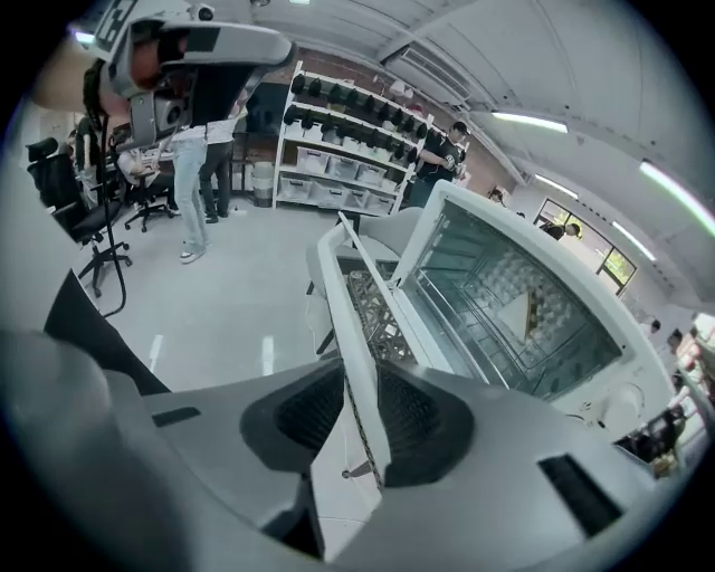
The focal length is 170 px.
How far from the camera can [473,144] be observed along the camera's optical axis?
9.756 ft

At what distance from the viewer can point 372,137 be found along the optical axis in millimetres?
2101

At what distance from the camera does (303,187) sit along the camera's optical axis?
7.272ft

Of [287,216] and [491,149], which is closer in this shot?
[287,216]

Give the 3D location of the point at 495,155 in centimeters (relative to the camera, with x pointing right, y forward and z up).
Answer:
(371.6, 320.2, 338.9)

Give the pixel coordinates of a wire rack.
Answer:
(508,317)

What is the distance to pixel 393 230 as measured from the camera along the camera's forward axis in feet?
3.02

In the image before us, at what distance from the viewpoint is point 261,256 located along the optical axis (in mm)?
1417

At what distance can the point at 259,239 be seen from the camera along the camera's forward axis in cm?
161.0

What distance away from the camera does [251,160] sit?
82.52 inches

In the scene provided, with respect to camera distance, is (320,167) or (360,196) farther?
(360,196)

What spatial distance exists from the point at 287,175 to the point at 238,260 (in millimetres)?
1566

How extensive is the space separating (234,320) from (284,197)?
2.04 meters

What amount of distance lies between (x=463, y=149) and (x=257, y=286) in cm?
389.8

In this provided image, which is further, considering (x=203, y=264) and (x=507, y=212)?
(x=203, y=264)

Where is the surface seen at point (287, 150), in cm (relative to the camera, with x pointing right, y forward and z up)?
(-105.3, 202.9, 192.6)

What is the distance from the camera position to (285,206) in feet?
8.23

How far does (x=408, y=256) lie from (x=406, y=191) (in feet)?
10.11
